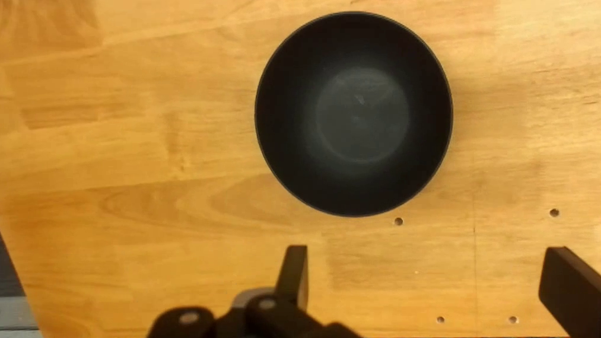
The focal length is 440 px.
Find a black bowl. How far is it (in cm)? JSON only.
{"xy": [353, 105], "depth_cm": 44.5}
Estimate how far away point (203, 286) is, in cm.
55.5
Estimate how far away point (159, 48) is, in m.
0.458
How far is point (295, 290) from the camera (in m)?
0.126
